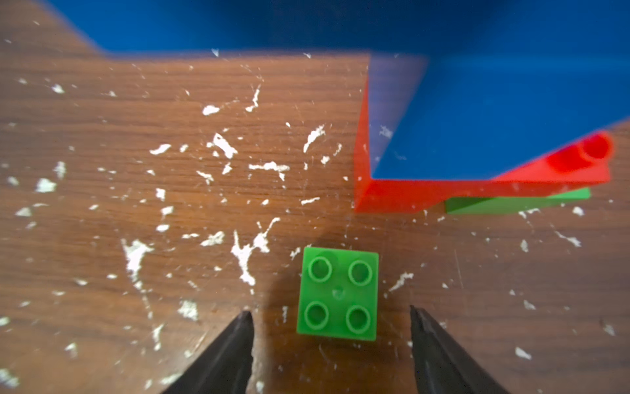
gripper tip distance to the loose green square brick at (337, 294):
17 millimeters
